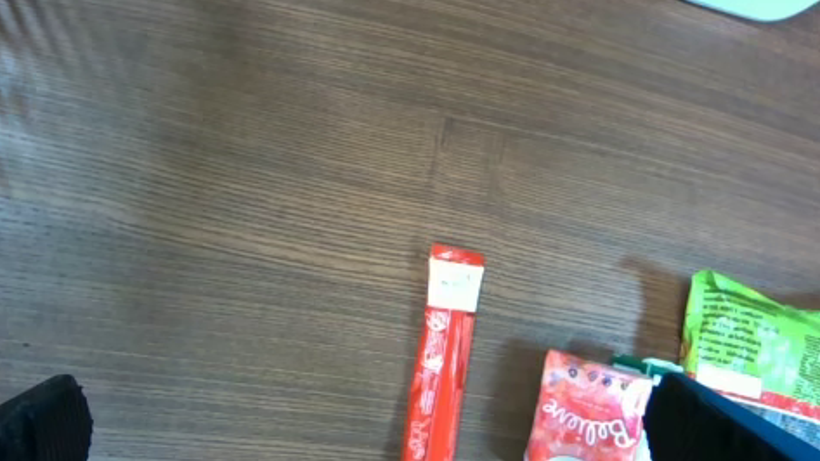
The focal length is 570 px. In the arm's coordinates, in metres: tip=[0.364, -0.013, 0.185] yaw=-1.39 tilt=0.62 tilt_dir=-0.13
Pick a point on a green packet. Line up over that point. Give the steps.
Green packet: at (772, 352)
Where the gripper would land: (285, 320)
Error right in the picture: about 0.273 m
Error up in the picture: about -0.018 m
Picture right, in the arm's axes = (cos(yaw), sin(yaw)) = (cos(-1.39), sin(-1.39)) = (0.180, -0.984)
Picture up, in the arm's axes = (-sin(yaw), cos(yaw)) = (0.984, 0.180)
Move = error right * picture right + error up * picture up = 0.273 * (0.180, -0.984) + (-0.018) * (0.984, 0.180) = (0.031, -0.272) m
Target = tip + move = (0.364, -0.013) + (0.031, -0.272) = (0.395, -0.285) m
Length of the move = sqrt(0.031^2 + (-0.272)^2) = 0.274 m
Lined up to begin with (within 0.02 m)? 0.274 >= 0.02, so no
